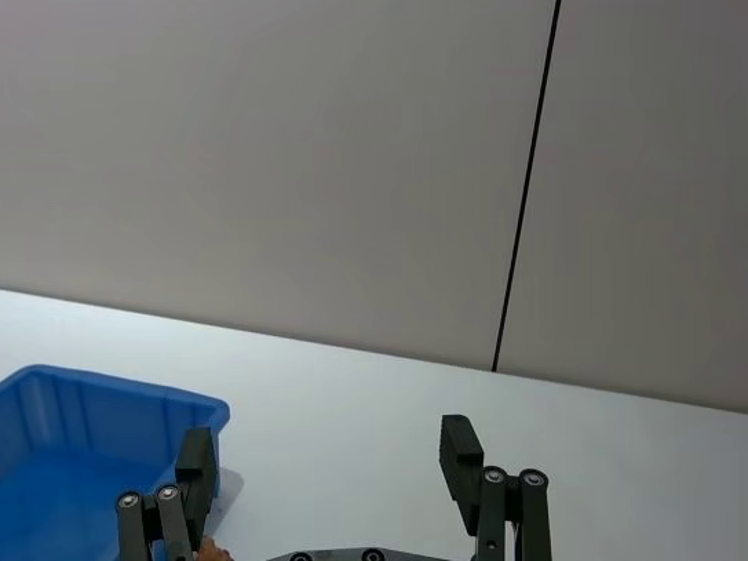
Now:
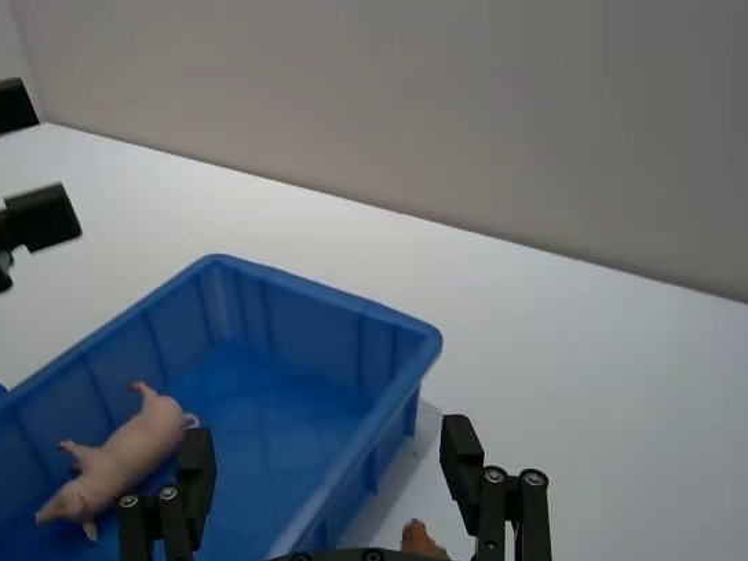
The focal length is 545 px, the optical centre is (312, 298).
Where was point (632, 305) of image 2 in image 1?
[388, 379]
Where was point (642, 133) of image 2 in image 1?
[373, 252]
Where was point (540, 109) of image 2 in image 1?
[304, 238]
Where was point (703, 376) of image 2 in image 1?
[434, 424]
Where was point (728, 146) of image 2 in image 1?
[426, 259]
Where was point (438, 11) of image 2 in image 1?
[221, 169]
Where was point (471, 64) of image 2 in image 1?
[250, 206]
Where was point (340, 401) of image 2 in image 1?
[154, 482]
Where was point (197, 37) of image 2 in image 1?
[18, 186]
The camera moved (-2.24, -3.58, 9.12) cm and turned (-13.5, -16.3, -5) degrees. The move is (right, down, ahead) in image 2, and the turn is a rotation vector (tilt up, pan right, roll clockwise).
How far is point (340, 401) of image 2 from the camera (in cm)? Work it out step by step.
In image 1: (154, 482)
Lens distortion: small
Without the rotation = (154, 482) rotated by (13.5, 16.3, 5) degrees = (309, 335)
Shift in y = 335 - 401 = -66 px
Pixels from centre = 335 - 298 = 37 px
Depth = (focal length × move down - pixels from centre × move ahead) / shift = (545 × (-3.58) - 37 × 9.12) / (-66) = (-1951.1 - 337.44) / (-66) = -2288.54 / (-66) = 34.7 cm
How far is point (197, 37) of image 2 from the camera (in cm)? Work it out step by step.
In image 1: (18, 186)
Lens distortion: small
Without the rotation = (18, 186) rotated by (13.5, 16.3, 5) degrees = (197, 43)
Shift in y = 43 - 37 = 6 px, too small to triangulate
Depth by eye ≈ 59.1 cm
